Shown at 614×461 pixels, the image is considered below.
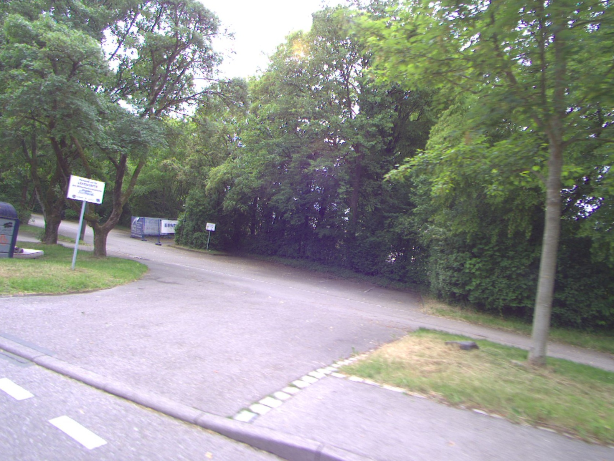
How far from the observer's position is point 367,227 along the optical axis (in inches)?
907

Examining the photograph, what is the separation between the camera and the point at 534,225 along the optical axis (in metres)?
11.9

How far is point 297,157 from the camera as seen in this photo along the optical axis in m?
19.2

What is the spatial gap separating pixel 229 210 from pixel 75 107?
839 inches

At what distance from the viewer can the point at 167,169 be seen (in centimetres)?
3627

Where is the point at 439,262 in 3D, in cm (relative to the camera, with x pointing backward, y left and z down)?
(-1449, -510, 119)

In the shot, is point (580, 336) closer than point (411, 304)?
Yes

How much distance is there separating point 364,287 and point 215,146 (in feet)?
54.3

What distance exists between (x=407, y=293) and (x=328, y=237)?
23.5 ft

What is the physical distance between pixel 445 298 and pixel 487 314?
86.9 inches

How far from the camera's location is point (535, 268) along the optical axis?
11.9 m

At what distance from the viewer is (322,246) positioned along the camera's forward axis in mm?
25595

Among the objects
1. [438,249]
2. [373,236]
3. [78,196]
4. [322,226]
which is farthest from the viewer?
[322,226]

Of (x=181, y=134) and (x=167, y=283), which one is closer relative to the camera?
(x=167, y=283)

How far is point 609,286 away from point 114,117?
51.3 feet

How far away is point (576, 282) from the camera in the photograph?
11.3m

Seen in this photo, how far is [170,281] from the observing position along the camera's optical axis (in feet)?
35.0

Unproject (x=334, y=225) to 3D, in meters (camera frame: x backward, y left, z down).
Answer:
(-24.39, -1.77, -0.29)

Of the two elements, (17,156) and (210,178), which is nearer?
(17,156)

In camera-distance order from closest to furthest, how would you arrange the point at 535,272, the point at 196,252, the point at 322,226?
the point at 535,272, the point at 322,226, the point at 196,252

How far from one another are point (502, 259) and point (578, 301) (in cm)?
234

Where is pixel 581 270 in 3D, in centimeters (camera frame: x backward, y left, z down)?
(-1126, -829, 115)

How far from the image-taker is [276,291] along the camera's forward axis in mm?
12328
